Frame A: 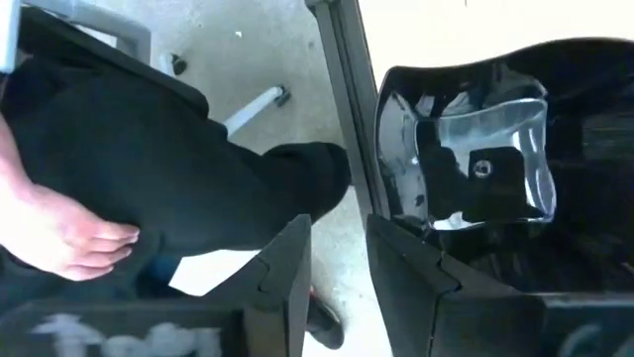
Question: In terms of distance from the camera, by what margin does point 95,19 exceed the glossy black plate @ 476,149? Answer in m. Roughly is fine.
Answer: 0.40

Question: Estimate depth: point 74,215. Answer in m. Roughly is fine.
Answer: 0.34

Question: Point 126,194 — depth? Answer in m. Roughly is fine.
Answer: 0.41

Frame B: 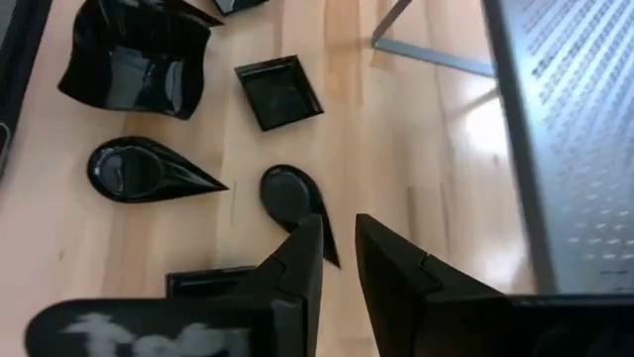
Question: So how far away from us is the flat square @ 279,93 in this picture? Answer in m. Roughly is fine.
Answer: 0.29

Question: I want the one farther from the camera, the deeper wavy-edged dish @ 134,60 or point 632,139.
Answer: deeper wavy-edged dish @ 134,60

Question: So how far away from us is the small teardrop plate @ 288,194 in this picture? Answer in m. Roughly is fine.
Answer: 0.27

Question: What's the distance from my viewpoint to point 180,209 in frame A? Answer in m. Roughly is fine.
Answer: 0.43

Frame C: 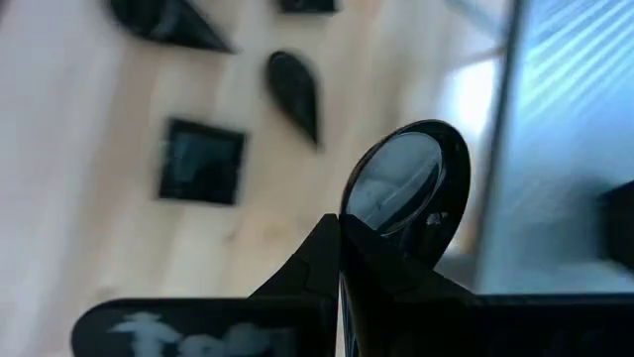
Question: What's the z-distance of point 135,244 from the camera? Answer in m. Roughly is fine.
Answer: 0.24

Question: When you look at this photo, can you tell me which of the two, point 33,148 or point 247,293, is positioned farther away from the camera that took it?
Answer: point 247,293

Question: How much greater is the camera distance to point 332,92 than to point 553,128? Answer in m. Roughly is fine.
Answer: 0.10

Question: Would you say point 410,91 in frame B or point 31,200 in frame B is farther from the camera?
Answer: point 410,91 in frame B

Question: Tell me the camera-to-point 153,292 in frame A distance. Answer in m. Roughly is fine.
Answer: 0.52

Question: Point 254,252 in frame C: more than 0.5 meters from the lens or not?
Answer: nope

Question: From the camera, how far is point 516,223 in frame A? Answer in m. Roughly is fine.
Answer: 0.12

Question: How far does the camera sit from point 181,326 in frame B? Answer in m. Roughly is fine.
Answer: 0.03

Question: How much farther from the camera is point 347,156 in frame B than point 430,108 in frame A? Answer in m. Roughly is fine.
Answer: 0.19

